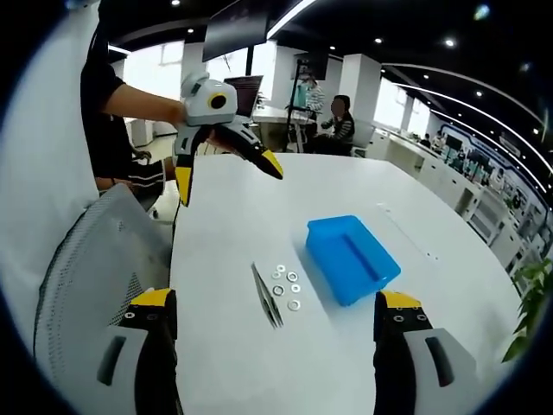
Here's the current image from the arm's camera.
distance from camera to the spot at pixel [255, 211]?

43.0 cm

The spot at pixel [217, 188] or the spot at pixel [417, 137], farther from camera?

the spot at pixel [417, 137]

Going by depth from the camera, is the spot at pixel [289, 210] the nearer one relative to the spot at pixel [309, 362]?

no

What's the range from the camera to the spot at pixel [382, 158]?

263.1 cm

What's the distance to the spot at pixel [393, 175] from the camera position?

83.3 cm

